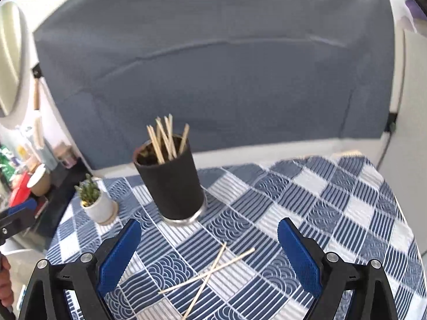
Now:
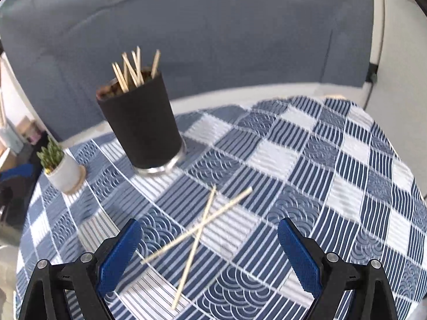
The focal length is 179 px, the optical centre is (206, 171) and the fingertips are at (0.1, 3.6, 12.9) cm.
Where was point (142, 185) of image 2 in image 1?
[167, 231]
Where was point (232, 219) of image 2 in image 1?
[234, 271]
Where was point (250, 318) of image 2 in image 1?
out of view
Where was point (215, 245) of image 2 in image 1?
[218, 289]
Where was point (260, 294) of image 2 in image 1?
out of view
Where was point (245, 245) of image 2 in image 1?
[241, 292]
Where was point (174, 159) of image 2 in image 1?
[196, 214]
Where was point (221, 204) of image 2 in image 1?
[228, 258]
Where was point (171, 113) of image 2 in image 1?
[196, 176]
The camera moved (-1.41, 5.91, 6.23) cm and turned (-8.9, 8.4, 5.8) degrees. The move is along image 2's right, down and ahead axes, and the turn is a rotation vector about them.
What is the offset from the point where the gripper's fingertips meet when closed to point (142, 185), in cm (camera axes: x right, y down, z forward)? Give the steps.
Match in image 1: (167, 231)
Lens distortion: too large to triangulate
Depth by eye ≈ 30.3 cm
Right of the camera ≈ -11.3 cm
Down from the camera ≈ 2.4 cm
Offset = (right, down, depth) - fingertips = (-11.3, 2.4, 30.3) - (0.1, 3.6, 12.9) = (-11.4, -1.2, 17.4) cm
Would the fingertips close on that exact spot? no
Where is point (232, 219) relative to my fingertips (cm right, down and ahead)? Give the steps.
Match in image 1: (234, 271)
Lens distortion: too large to triangulate
Depth by eye ≈ 24.5 cm
Right of the camera = (x - centre x) × depth / focal length = (232 - 206) × 24.5 / 179 = 3.6 cm
Down from the camera = (y - centre y) × depth / focal length = (219 - 171) × 24.5 / 179 = 6.6 cm
Offset = (right, down, depth) - fingertips = (3.6, 6.6, 24.5) - (0.1, 3.6, 12.9) = (3.5, 3.0, 11.6) cm
Would the fingertips close on that exact spot? no
